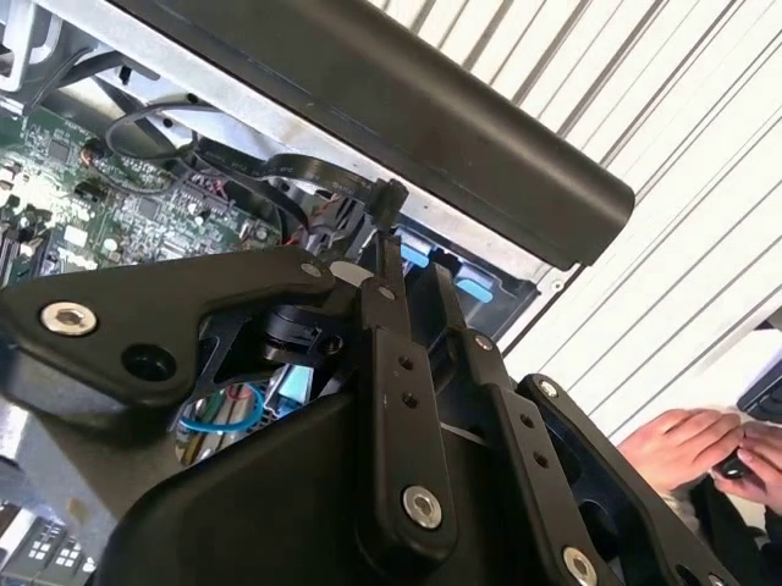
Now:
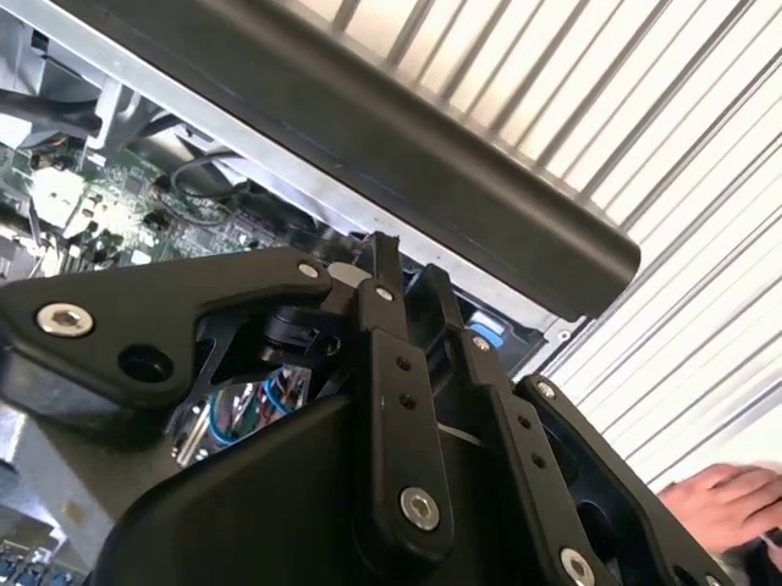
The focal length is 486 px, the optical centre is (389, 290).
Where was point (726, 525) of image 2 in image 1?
[678, 464]
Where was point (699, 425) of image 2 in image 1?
[660, 373]
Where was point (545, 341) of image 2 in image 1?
[538, 293]
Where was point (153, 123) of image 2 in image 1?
[78, 67]
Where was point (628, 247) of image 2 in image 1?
[621, 188]
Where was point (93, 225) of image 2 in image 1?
[14, 199]
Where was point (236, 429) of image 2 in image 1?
[199, 415]
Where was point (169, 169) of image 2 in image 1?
[99, 130]
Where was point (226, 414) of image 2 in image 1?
hidden
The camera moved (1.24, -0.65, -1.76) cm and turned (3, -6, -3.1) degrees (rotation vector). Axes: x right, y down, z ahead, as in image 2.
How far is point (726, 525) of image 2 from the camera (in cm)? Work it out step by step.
Same point in image 1: (678, 464)
Lens distortion: small
Corrected for the turn = (678, 464) rotated by (-3, 6, 3.1) degrees = (748, 526)
Disparity in x = 748 - 726 = 22 px
Pixels from centre = 748 - 389 = 359 px
Depth = (focal length · move right - pixels from centre · move ahead) / disparity = (486 · 1.24 - 359 · (-1.76)) / 22 = (602.64 - (-631.84)) / 22 = 1234.48 / 22 = 56.1 cm
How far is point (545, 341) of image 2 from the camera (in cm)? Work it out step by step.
Same point in image 1: (538, 293)
Lens distortion: small
Corrected for the turn = (538, 293) rotated by (-3, 6, 3.1) degrees = (595, 329)
Disparity in x = 595 - 545 = 50 px
Pixels from centre = 595 - 389 = 206 px
Depth = (focal length · move right - pixels from centre · move ahead) / disparity = (486 · 1.24 - 206 · (-1.76)) / 50 = (602.64 - (-362.56)) / 50 = 965.2 / 50 = 19.3 cm
